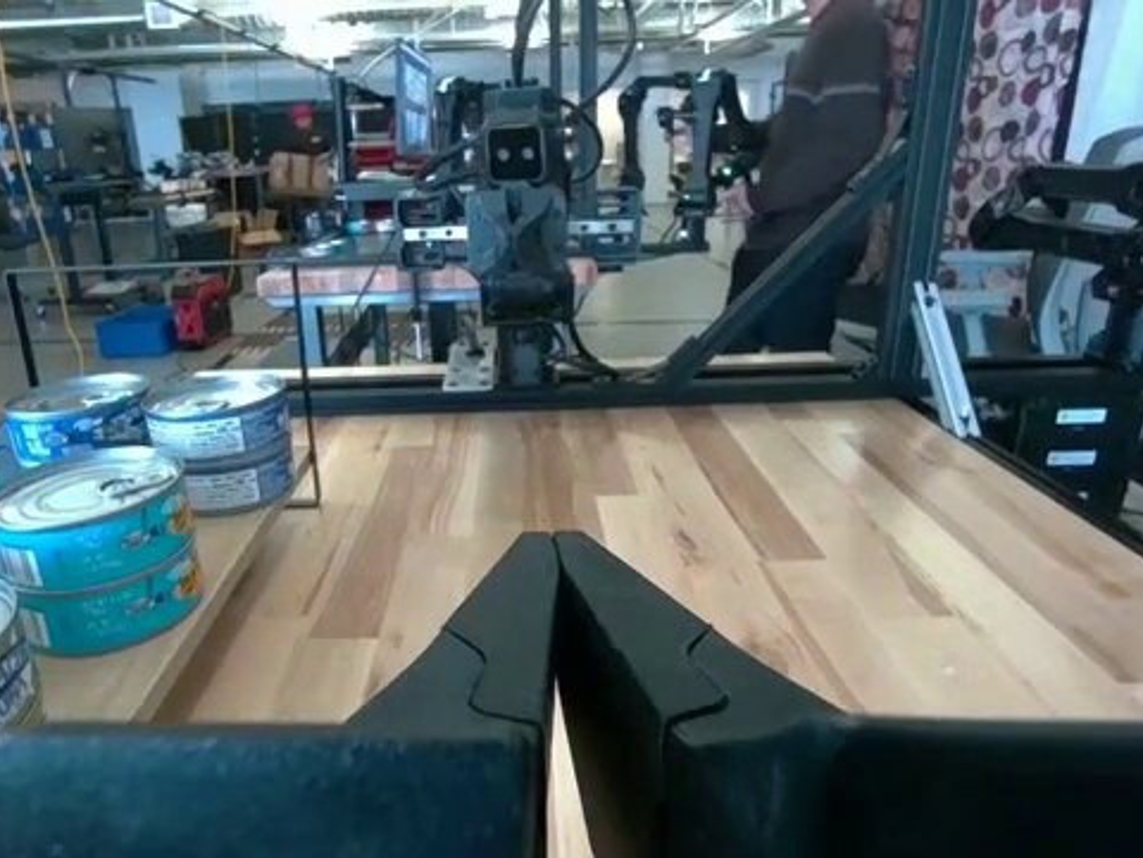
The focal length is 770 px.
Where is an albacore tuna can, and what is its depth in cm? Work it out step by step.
Position in the image: (215, 418)
Edges: (146, 417), (286, 417)
Apparent size = 286 - 146 = 140 px
True size ≈ 8.0 cm
Distance = focal length · true size / apparent size = 770 · 8.0 / 140 = 44.0 cm
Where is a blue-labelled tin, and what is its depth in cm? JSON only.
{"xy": [89, 520], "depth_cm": 31.5}
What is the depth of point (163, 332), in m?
4.666
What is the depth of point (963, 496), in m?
0.541
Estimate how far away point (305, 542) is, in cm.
52.1
